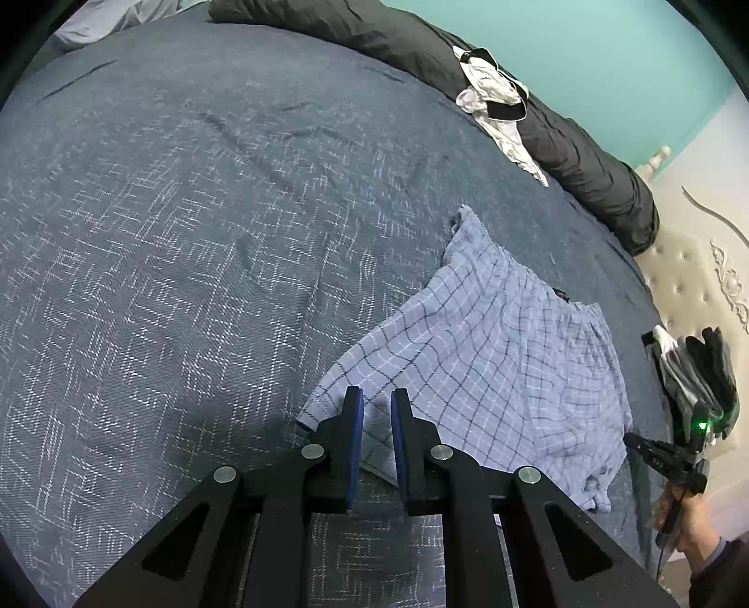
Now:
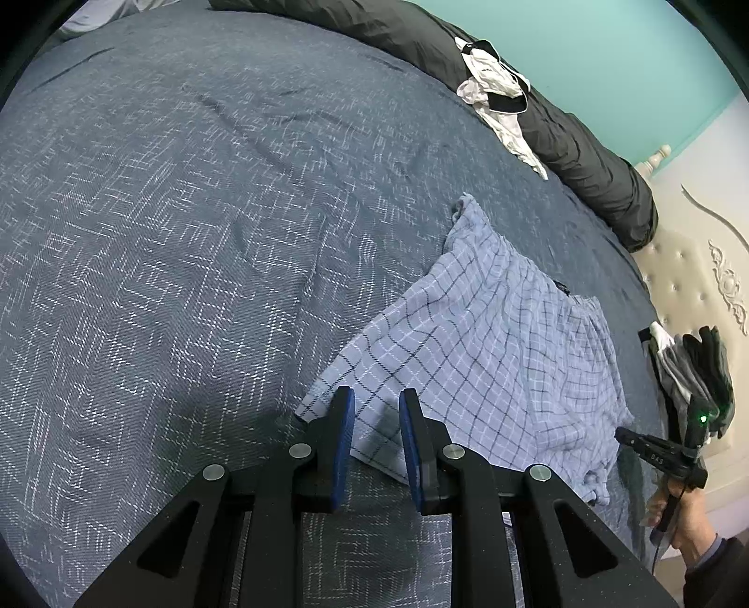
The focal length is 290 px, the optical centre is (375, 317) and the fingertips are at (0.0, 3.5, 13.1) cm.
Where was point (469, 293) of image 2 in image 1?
[467, 304]
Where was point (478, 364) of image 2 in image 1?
[474, 371]
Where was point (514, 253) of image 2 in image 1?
[513, 263]
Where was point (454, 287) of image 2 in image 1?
[452, 299]
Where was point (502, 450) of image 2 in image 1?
[499, 455]
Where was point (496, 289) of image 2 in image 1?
[494, 300]
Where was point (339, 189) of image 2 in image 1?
[340, 206]
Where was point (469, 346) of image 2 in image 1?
[464, 354]
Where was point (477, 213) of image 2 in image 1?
[475, 225]
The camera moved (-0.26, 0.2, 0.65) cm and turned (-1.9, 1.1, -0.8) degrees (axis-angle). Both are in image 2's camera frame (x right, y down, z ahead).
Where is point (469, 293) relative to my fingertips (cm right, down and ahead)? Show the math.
Match in image 1: (467, 304)
Lens distortion: small
With the camera's turn undone = (467, 304) rotated by (1.9, -1.1, 0.8) degrees = (461, 296)
Parallax in x = 461 − 469 = -8 px, too small to triangulate
Depth by eye ≈ 18.4 cm
Right of the camera ≈ 6.2 cm
Down from the camera ≈ -1.7 cm
From the fingertips = (right, down, depth) − fingertips = (6.2, -1.7, 18.4) − (0.0, 3.5, 13.1) = (6.2, -5.2, 5.3) cm
Between the fingers? no
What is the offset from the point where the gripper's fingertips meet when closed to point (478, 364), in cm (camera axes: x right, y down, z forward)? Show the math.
Match in image 1: (474, 371)
Lens distortion: too large to triangulate
Depth by eye ≈ 16.3 cm
Right of the camera ≈ 6.1 cm
Down from the camera ≈ 2.8 cm
From the fingertips = (right, down, depth) − fingertips = (6.1, 2.8, 16.3) − (0.0, 3.5, 13.1) = (6.1, -0.7, 3.2) cm
Between the fingers? no
